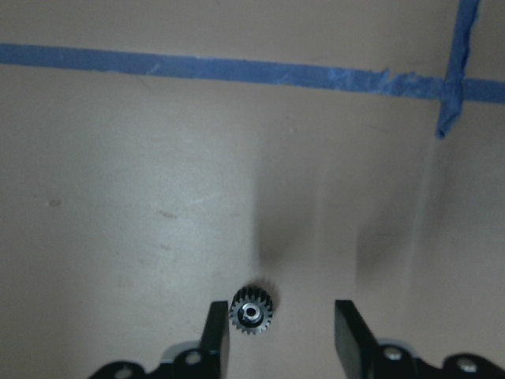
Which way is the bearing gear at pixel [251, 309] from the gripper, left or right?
Left
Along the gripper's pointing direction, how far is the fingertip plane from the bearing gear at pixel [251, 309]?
2.7 centimeters
